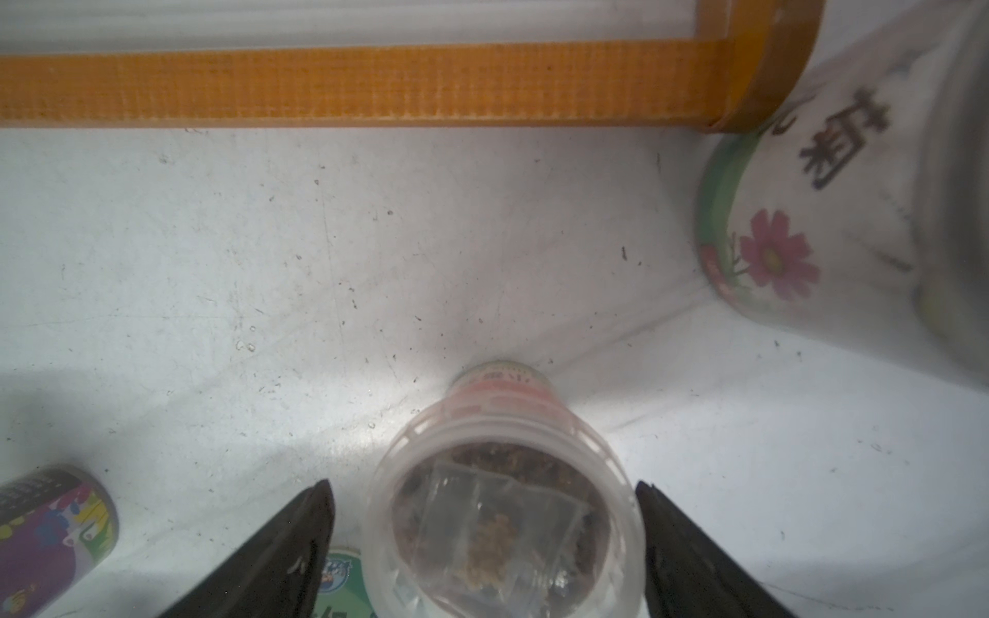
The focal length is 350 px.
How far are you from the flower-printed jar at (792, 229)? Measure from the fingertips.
That's about 10.2 cm.
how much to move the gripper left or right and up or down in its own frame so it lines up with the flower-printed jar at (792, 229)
Go 7.5 cm right and 6.6 cm up.
